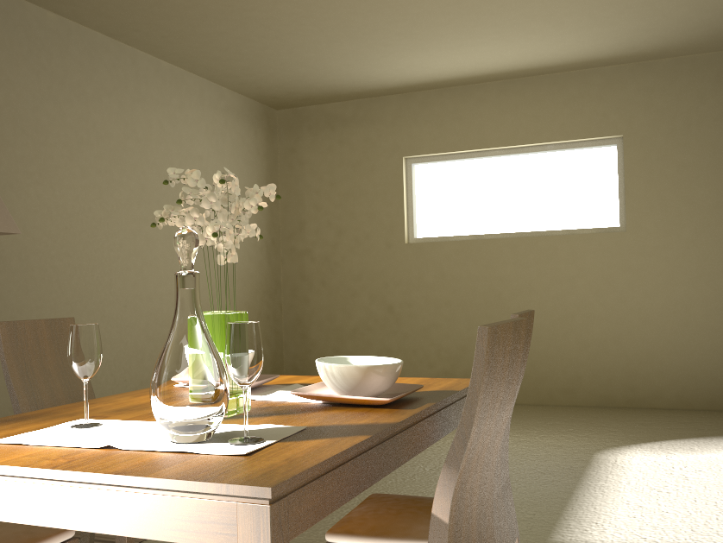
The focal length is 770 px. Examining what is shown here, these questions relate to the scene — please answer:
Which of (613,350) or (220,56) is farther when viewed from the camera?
(613,350)

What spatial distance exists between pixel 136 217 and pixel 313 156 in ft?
8.14

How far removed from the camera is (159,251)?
19.9 feet

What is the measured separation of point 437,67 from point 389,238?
1.72 meters

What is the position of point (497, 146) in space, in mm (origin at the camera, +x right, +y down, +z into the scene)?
(1259, -1160, 7125)

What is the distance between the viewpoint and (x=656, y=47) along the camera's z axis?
6.26 meters

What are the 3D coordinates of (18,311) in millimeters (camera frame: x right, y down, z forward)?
(-2129, 246, 4716)

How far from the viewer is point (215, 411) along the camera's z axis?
148 cm

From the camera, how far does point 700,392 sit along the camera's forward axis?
21.2ft

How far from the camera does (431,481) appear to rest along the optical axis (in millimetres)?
4311

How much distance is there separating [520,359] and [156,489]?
0.78 m

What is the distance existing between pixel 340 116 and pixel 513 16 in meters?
2.62

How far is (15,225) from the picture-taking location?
13.2 feet

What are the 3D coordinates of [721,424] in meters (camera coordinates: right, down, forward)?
(2.72, 1.15, 5.81)

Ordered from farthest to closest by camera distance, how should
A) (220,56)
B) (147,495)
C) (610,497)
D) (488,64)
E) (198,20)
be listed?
(488,64) > (220,56) > (198,20) > (610,497) > (147,495)

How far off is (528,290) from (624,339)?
93 centimetres

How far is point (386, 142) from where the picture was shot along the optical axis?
754cm

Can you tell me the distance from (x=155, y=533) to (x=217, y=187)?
91cm

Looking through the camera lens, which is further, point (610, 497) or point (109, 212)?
point (109, 212)

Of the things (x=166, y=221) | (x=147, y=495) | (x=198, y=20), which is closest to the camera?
(x=147, y=495)

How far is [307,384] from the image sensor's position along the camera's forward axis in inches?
95.6

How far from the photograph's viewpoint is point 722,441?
17.0 feet

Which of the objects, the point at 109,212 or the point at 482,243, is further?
the point at 482,243
